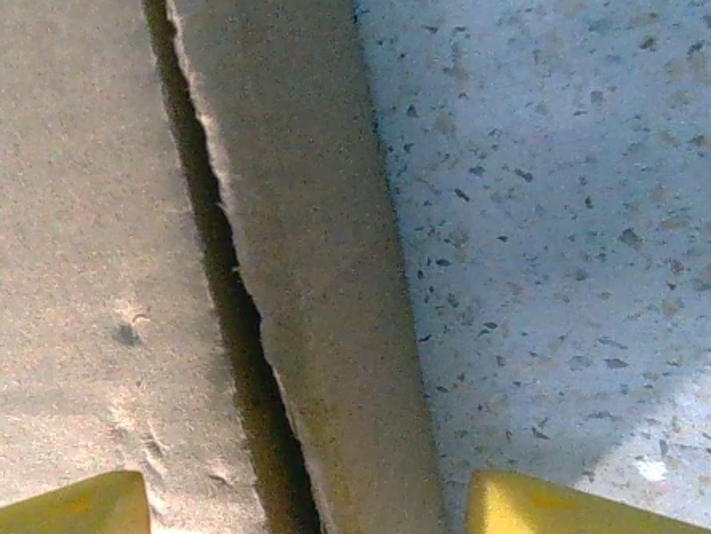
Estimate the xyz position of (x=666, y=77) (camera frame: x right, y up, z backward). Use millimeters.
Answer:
(50, 31, -106)

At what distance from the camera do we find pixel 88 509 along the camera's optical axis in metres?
0.075

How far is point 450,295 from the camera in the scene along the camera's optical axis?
13.2cm

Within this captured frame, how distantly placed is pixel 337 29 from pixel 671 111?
0.190 feet

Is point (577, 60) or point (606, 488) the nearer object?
point (577, 60)

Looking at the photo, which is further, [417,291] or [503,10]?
[417,291]

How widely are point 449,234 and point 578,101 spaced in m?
0.034

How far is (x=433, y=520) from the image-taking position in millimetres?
138

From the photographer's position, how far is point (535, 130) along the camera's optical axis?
116mm

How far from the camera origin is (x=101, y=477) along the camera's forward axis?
84 mm

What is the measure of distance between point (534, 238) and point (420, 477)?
0.178 feet

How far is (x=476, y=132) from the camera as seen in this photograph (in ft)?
0.393

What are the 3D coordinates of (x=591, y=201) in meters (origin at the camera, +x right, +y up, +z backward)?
(0.042, 0.012, -0.116)

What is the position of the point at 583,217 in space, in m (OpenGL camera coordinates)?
(0.041, 0.009, -0.117)

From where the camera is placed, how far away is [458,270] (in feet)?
0.424

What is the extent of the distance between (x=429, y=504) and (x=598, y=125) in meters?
0.083

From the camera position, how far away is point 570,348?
12.6 cm

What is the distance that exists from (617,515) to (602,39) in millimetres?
74

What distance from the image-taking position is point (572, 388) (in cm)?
12.8

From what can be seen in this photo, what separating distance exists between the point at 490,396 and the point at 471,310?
20 mm

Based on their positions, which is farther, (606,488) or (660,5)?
(606,488)
